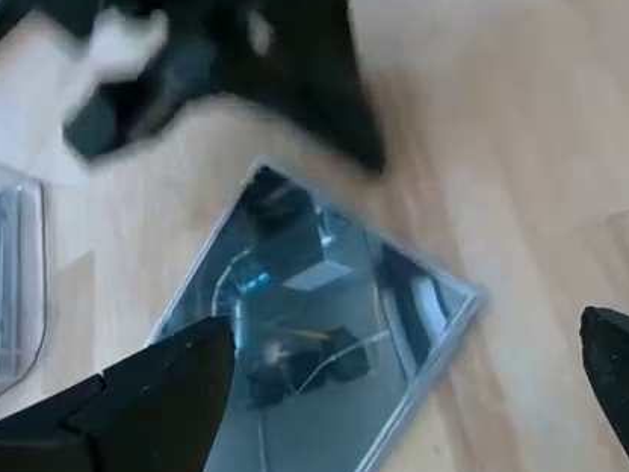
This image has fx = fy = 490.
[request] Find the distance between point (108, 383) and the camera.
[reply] Depth: 75 mm.
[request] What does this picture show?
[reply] It shows a close view of a glossy, reflective rectangular object on a wooden surface, with black gripper parts around the edges.
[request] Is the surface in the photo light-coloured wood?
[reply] Yes, light wood.
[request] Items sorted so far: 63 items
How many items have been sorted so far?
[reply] 63 items
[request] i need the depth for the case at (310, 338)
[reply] Approximately 199 mm.
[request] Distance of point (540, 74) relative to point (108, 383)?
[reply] About 170 mm.
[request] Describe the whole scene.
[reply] A flat, shiny rectangular object lies on a light wooden surface, with reflections showing across its top. A blurry black object is above it, and dark gripper fingers reach in from the lower left and right edges. Part of a clear plastic container is visible at the left edge.
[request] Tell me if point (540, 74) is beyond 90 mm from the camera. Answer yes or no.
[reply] Yes
